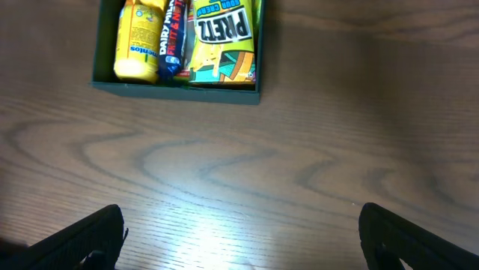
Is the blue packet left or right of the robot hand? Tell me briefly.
left

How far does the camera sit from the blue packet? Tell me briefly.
Approximately 30.5 centimeters.

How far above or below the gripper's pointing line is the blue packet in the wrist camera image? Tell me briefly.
Go 6.2 centimeters up.

